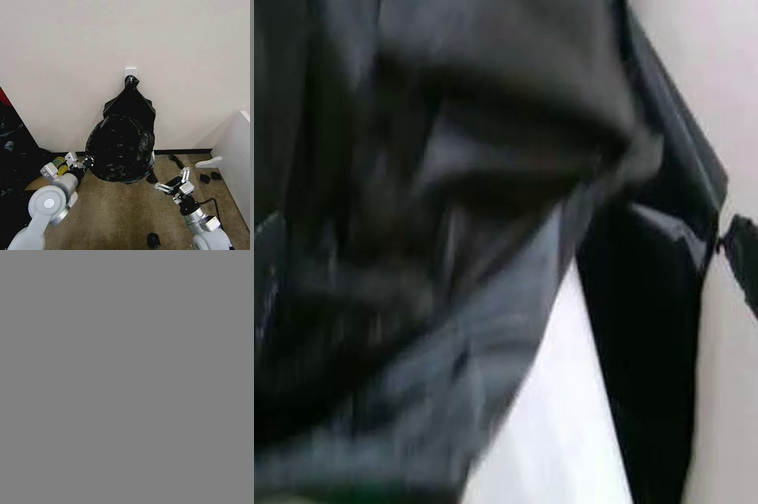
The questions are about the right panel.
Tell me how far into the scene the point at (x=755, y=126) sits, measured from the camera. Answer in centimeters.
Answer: 40.7 centimeters
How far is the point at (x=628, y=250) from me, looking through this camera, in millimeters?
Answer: 384 millimeters
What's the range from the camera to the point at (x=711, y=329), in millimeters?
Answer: 426 millimeters
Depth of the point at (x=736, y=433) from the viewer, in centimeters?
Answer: 41.9 centimeters
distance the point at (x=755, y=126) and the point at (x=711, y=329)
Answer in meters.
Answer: 0.121 meters
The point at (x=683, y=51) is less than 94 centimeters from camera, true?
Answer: Yep
